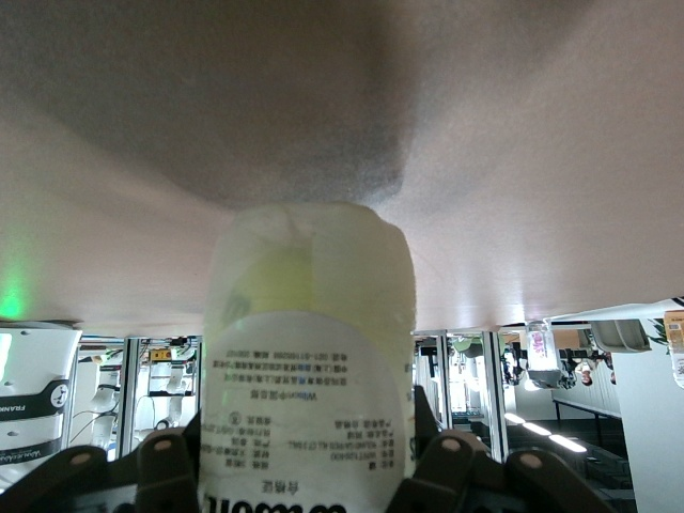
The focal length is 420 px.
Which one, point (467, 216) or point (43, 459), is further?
point (43, 459)

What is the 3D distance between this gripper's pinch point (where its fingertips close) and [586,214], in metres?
0.144

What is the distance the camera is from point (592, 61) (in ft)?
0.269

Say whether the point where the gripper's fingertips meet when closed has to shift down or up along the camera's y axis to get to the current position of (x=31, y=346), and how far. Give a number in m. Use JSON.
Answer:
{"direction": "down", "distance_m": 0.071}

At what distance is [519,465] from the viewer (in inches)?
4.06

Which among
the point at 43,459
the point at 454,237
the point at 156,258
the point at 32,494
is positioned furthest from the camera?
the point at 43,459

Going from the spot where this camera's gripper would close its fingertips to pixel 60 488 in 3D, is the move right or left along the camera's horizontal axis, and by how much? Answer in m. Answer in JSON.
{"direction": "left", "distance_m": 0.056}

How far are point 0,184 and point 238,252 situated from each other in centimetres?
8.4

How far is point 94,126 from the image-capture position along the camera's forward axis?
10.0 cm

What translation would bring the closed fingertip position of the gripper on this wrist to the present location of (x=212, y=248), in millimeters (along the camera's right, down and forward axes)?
(-60, -69, 54)

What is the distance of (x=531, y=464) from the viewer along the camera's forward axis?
0.336ft

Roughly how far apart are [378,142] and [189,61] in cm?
5.2

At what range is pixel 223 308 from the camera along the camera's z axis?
117 millimetres

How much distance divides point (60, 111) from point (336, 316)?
8.1 cm

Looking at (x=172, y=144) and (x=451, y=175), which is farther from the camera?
(x=451, y=175)

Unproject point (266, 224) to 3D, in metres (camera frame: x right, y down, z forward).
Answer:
(-0.023, -0.010, 0.120)

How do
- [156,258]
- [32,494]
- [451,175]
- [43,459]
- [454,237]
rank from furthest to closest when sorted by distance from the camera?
1. [43,459]
2. [156,258]
3. [454,237]
4. [451,175]
5. [32,494]

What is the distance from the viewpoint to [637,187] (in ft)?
0.495

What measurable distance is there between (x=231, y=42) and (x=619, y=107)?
0.090m

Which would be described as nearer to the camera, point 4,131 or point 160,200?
point 4,131

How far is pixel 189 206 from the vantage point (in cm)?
15.7

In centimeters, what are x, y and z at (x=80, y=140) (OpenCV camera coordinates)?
(-6.9, -3.1, 10.7)

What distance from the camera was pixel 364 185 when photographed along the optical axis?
0.463 feet

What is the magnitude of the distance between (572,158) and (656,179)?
4.4cm

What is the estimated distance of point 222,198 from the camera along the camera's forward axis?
0.489 feet

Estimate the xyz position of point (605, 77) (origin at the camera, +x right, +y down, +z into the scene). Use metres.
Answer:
(0.055, -0.039, 0.087)

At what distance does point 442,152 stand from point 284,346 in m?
0.070
